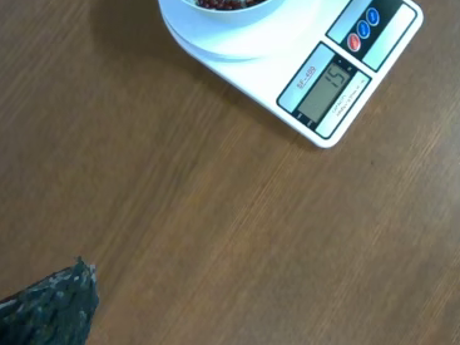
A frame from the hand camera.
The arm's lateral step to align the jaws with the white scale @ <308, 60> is 1.5 centimetres right.
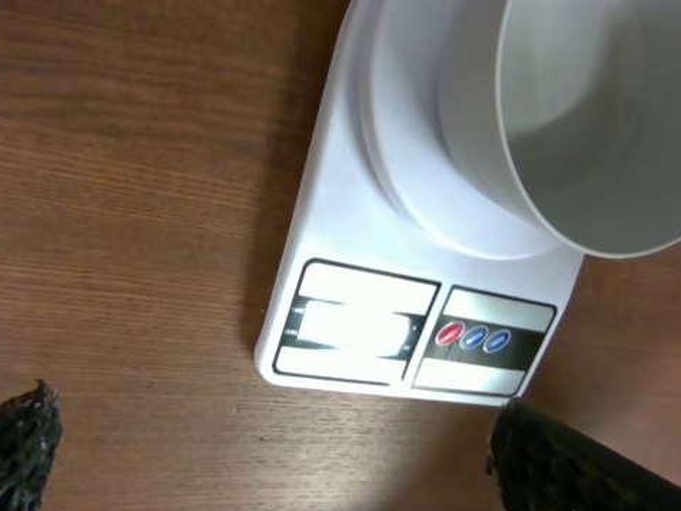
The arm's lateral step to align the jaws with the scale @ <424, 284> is 6.4 centimetres right.
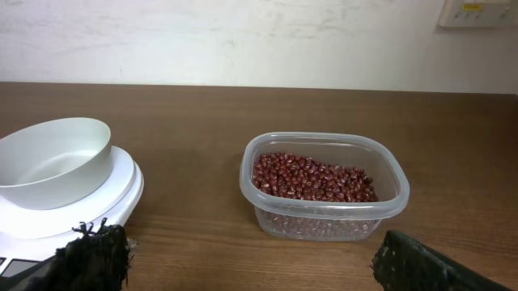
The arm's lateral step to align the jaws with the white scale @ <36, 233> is 21.1 centimetres left.
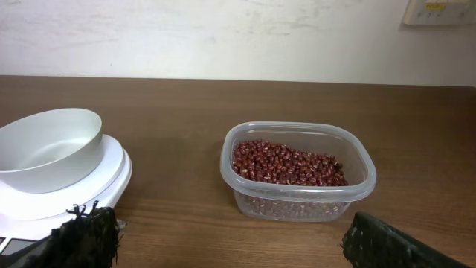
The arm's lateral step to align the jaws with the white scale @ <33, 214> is 21.1 centimetres left.
